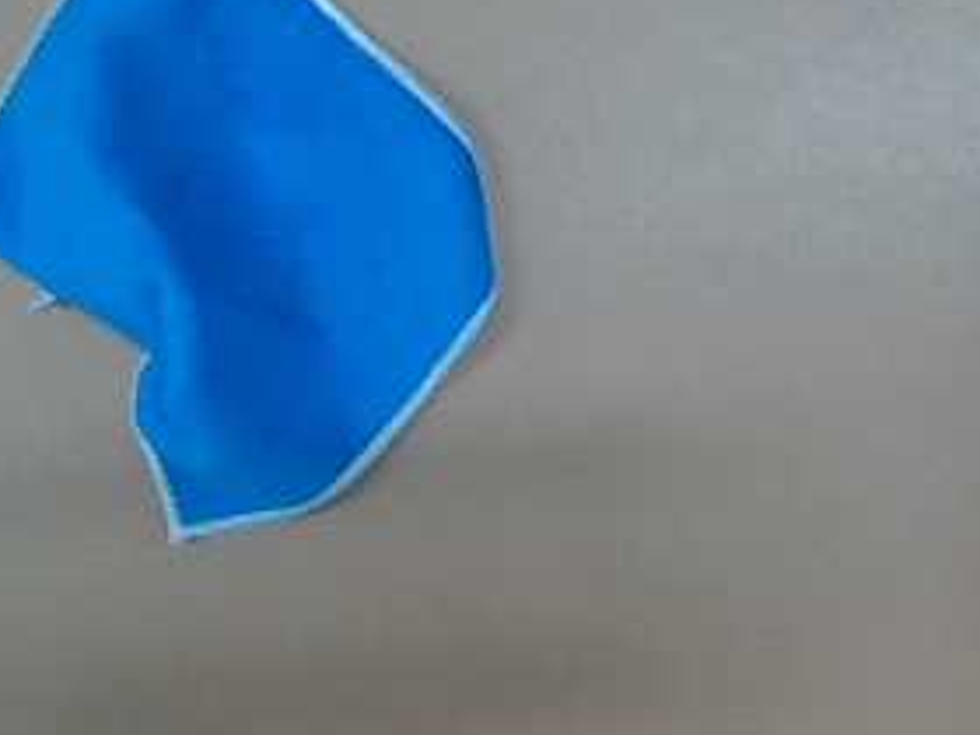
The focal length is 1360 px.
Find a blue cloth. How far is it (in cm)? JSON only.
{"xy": [208, 169], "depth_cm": 56.8}
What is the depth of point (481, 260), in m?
0.578
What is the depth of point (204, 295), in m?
0.562
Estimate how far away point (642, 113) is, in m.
0.573
